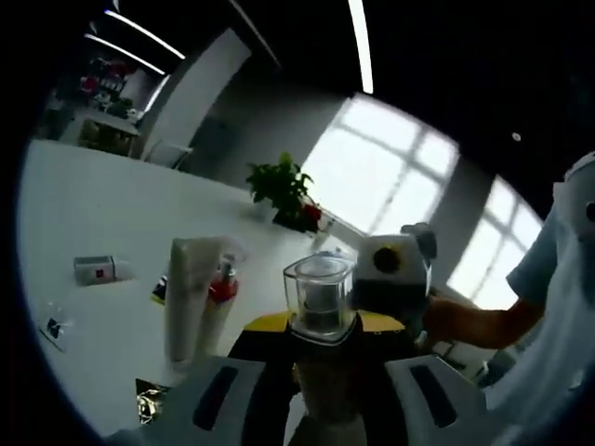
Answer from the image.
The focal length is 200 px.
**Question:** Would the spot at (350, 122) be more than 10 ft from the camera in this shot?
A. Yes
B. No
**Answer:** B. No

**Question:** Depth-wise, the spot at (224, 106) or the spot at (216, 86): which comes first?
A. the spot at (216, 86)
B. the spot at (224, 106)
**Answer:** A. the spot at (216, 86)

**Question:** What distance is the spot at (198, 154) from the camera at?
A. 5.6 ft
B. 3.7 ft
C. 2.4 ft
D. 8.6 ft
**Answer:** D. 8.6 ft

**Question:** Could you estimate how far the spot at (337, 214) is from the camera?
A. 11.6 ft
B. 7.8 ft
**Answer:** B. 7.8 ft

